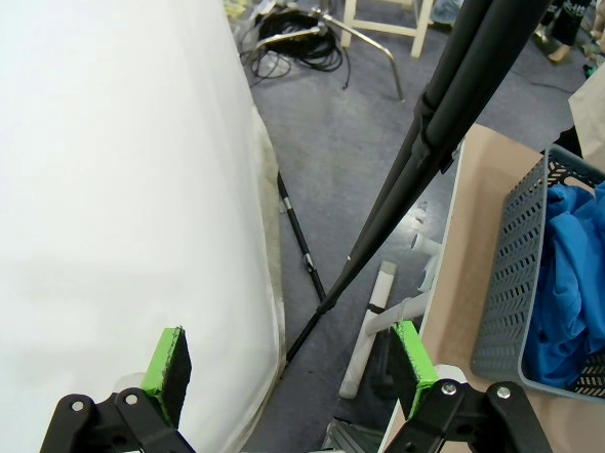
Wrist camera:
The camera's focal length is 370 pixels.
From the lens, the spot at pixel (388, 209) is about 0.365 m away.
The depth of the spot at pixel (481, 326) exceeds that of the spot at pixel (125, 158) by 0.067 m.
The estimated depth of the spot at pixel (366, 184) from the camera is 1.471 m.
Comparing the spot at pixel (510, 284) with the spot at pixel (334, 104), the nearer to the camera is the spot at pixel (510, 284).
